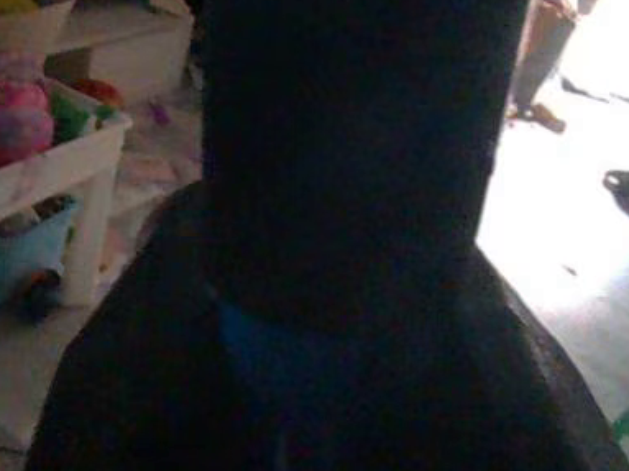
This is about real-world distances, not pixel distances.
The distance of the spot at pixel x=56, y=100 from the spot at pixel x=46, y=214 is about 24.8 cm.
The estimated depth of the spot at pixel x=32, y=20 from the camera is 99.1 cm.
The spot at pixel x=94, y=209 has a depth from the camera of 117.9 cm.
Along the depth axis, the spot at pixel x=46, y=214 lies beyond the spot at pixel x=27, y=66 by 33.2 cm.
The estimated depth of the spot at pixel x=69, y=168 from the camera is 102.0 cm.
From the lens, the spot at pixel x=56, y=100 is about 109.7 cm away.
The spot at pixel x=81, y=148 is at a depth of 103.3 cm.
The direct distance between the spot at pixel x=94, y=209 and the spot at pixel x=32, y=20 works out to 35.1 cm.
